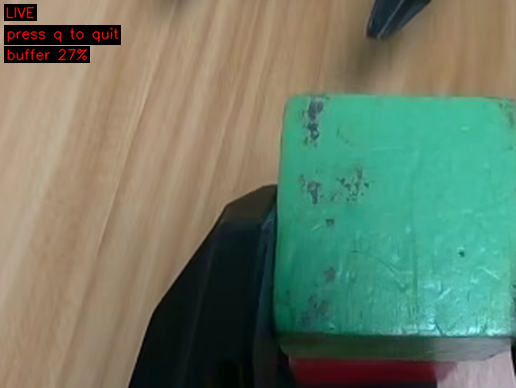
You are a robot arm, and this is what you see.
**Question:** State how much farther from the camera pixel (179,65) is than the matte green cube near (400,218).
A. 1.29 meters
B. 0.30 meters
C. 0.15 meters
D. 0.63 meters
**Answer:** C.

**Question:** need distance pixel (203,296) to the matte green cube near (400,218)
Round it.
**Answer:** 0.03 meters

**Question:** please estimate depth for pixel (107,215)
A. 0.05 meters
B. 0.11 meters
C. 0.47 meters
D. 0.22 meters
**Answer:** D.

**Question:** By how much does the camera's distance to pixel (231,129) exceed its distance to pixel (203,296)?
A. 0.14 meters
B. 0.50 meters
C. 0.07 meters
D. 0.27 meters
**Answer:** A.

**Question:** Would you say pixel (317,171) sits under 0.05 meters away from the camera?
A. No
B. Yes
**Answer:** A.

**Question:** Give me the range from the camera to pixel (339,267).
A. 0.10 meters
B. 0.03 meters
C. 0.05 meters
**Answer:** A.

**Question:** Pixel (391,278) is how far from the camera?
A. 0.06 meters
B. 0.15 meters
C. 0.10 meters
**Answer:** C.

